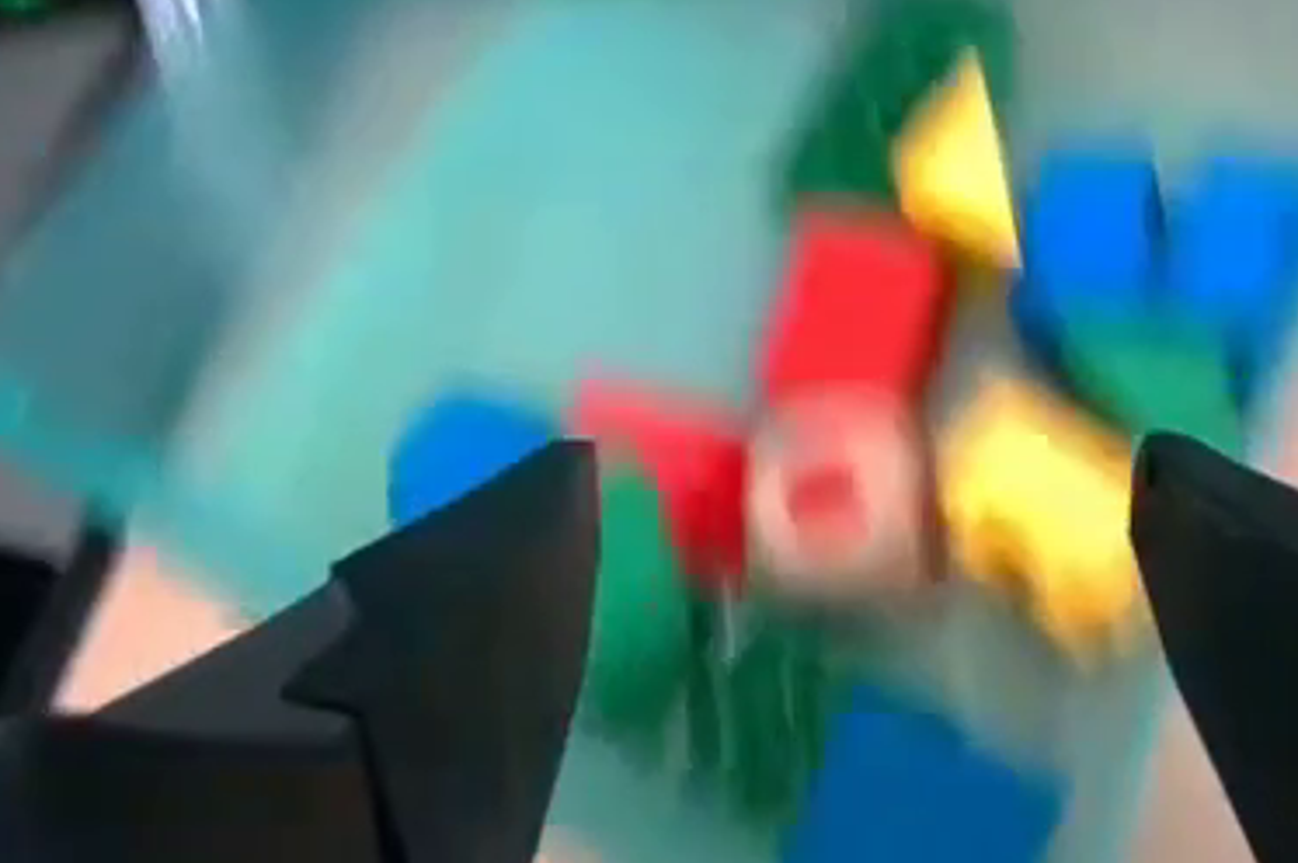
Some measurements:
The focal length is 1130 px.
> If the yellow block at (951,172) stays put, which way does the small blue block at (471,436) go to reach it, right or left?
right
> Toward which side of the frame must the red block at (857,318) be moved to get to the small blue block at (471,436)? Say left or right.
left
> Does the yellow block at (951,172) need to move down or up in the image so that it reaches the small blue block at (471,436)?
down
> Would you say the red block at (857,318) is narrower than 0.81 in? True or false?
false
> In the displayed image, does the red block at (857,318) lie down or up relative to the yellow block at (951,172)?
down
